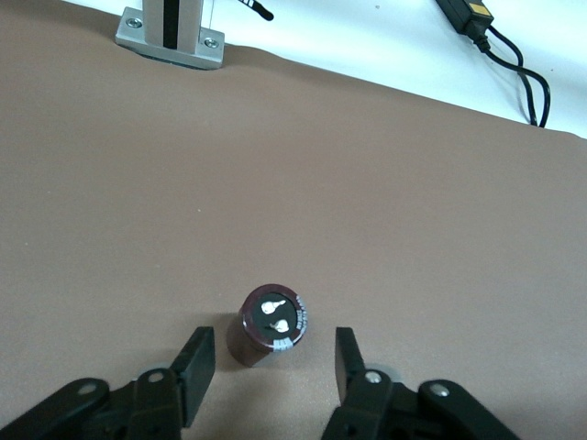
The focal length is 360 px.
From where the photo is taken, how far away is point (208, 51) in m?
0.283

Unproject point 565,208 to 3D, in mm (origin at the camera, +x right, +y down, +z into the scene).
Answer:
(266, -15, 348)

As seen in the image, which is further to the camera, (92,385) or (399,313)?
(399,313)

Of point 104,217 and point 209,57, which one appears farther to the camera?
point 209,57

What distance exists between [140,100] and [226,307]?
16.0 centimetres

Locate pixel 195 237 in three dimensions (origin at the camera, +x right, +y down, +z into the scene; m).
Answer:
(-0.059, 0.008, 0.210)

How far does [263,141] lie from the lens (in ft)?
0.872

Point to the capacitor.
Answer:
(271, 324)

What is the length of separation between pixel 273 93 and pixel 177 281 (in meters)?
0.181

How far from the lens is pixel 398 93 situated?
35.7 centimetres

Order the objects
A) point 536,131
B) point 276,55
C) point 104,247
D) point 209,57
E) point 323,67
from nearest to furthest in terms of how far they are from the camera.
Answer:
point 104,247 < point 209,57 < point 276,55 < point 323,67 < point 536,131

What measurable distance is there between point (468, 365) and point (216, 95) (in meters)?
0.260

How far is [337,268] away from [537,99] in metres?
0.412

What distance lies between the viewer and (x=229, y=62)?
0.977 ft

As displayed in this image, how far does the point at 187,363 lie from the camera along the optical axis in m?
0.126

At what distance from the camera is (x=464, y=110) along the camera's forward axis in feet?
1.251

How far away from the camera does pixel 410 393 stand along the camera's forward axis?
115 mm

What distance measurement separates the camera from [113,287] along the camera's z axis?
0.182 meters
